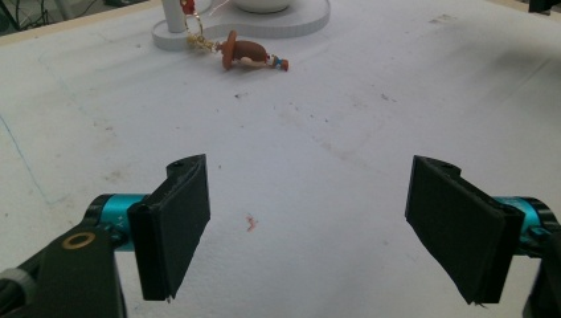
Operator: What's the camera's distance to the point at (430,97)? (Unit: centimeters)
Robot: 29
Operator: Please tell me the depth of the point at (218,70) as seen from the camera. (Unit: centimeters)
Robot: 30
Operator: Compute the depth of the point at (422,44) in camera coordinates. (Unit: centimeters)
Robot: 37
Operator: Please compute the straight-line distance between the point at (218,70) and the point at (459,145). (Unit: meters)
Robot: 0.24
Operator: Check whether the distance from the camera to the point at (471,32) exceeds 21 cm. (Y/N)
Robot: Y
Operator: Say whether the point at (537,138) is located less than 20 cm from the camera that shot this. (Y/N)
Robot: N
